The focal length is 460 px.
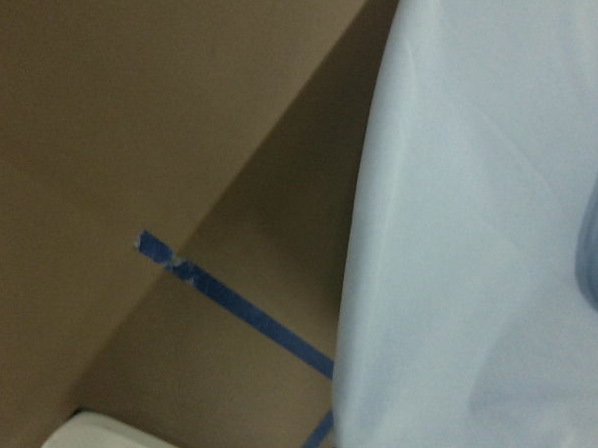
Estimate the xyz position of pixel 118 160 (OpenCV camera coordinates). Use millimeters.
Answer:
(-83, -29, 214)

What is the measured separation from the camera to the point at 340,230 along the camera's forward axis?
0.256 metres

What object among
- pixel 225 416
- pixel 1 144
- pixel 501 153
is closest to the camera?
pixel 1 144

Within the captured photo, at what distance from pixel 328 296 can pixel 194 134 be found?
0.114m

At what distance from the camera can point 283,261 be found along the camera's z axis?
0.249 m

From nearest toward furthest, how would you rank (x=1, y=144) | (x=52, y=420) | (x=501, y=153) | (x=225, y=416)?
(x=1, y=144)
(x=52, y=420)
(x=225, y=416)
(x=501, y=153)

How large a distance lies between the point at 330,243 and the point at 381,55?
105mm

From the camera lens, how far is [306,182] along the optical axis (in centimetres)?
24.6

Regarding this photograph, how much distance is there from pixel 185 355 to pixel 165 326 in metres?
0.020

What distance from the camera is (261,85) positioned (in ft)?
0.756

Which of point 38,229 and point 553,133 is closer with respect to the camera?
point 38,229

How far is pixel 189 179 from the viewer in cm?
22.6

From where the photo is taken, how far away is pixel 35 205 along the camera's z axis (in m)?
0.206

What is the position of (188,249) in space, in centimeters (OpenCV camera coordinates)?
(-5.5, 1.3, 23.2)

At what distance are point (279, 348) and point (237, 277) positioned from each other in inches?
1.93

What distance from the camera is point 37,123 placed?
20.0 centimetres

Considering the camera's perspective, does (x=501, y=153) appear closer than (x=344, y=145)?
No

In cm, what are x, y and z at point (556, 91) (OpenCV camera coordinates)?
(16.3, -8.4, 29.1)

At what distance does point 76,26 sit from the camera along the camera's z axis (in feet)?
0.654

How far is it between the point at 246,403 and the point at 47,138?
0.555 feet

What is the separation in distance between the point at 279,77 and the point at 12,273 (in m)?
0.154

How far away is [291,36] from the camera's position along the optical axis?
23.2 centimetres

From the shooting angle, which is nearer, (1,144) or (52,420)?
(1,144)
